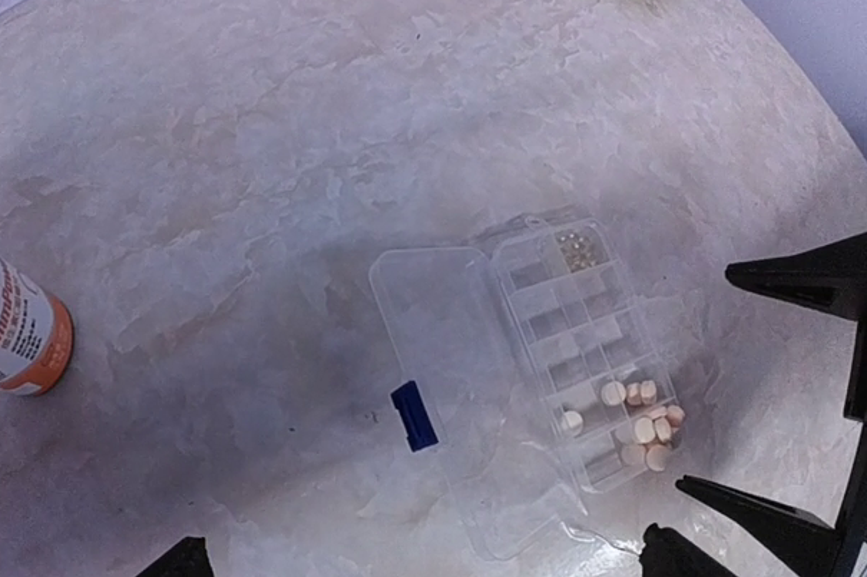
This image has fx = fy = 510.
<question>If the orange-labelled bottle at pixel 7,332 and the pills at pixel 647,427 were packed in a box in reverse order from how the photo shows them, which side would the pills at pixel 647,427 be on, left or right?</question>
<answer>Left</answer>
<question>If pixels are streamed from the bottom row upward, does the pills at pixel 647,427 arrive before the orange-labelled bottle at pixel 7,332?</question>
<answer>Yes</answer>
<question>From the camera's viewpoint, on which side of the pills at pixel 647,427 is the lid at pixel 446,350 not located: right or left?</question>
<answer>Right</answer>
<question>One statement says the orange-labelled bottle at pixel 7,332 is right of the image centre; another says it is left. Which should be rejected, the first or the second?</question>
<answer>The first</answer>
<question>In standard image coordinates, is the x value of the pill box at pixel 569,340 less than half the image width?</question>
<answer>No</answer>
